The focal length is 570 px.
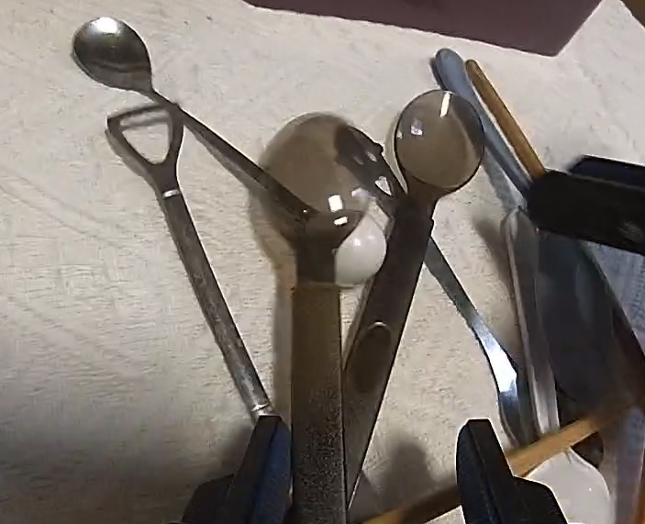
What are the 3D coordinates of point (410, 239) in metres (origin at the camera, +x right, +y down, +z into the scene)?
(0.027, -0.007, 0.172)

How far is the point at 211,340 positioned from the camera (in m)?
0.142

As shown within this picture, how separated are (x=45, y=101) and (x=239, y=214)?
78 millimetres

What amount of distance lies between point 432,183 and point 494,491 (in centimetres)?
11.7

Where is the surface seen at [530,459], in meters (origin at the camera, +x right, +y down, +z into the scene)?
(0.057, 0.055, 0.142)

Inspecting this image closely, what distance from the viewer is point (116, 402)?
12.7 centimetres

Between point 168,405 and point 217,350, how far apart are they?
0.019 metres

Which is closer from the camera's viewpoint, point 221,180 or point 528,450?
point 528,450

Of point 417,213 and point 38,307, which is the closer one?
point 38,307

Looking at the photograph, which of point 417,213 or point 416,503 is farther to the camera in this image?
point 417,213

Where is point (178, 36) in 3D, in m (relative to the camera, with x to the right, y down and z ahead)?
(-0.056, -0.085, 0.197)

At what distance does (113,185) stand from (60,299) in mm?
39

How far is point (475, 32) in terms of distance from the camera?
0.819ft

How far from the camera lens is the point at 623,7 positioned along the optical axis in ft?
1.176

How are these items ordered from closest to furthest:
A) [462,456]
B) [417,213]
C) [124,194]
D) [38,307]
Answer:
[462,456] < [38,307] < [124,194] < [417,213]

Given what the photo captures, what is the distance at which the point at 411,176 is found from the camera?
0.186m

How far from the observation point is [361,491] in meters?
0.132

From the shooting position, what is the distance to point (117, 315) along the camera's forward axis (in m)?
0.138

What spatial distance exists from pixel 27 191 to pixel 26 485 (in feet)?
0.270

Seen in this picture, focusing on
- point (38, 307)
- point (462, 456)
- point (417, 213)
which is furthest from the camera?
point (417, 213)

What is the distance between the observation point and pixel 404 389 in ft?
0.493

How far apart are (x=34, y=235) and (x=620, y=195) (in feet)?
0.523

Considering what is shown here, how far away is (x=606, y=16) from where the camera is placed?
0.334 m
